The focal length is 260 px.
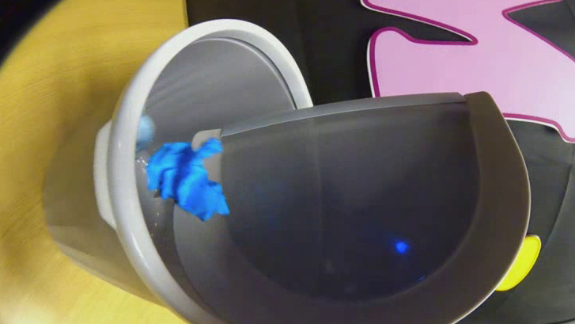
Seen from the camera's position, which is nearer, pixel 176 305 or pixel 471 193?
pixel 176 305

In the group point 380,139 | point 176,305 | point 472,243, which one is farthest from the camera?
point 380,139

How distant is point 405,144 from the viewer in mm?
139

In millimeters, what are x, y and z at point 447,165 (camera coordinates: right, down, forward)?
(92, -1, 127)

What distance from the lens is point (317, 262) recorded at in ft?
0.438

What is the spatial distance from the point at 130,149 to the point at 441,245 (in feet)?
0.501

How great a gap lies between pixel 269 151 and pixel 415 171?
0.306ft

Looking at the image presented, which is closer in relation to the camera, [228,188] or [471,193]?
[471,193]

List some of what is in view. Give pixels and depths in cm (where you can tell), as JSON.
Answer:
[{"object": "pale blue scrap", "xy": [145, 130]}, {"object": "white garbage bin", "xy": [197, 79]}, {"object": "dark blue paper scrap", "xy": [184, 179]}, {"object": "desktop", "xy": [54, 294]}, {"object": "grey dustpan", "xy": [370, 230], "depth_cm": 13.0}]

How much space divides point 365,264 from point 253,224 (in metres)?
0.075

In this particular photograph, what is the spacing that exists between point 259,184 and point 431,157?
0.109 meters

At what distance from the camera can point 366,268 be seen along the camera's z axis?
123 millimetres

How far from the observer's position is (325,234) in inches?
5.44

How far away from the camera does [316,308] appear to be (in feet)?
0.381

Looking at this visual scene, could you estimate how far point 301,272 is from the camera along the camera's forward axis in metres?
0.134

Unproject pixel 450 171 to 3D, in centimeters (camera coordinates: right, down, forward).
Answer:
(9.4, 0.3, 12.5)

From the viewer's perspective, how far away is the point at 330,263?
131mm

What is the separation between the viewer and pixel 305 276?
132mm
